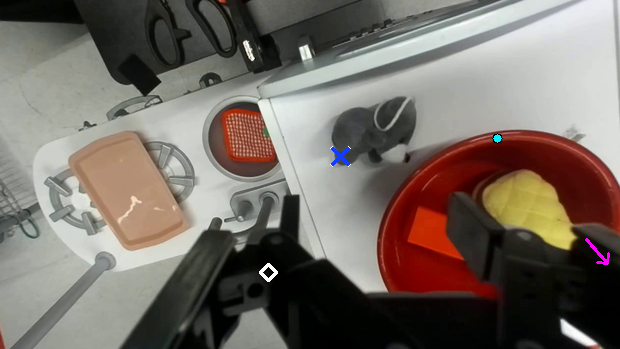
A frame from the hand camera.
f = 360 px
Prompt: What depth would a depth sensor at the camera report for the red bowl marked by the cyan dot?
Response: About 22.2 centimeters.

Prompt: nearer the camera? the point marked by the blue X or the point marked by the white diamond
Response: The point marked by the white diamond, it seems.

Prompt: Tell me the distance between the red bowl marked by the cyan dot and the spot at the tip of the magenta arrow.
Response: The distance is about 12.9 centimeters.

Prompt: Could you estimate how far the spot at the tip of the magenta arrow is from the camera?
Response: That's 10.5 centimeters.

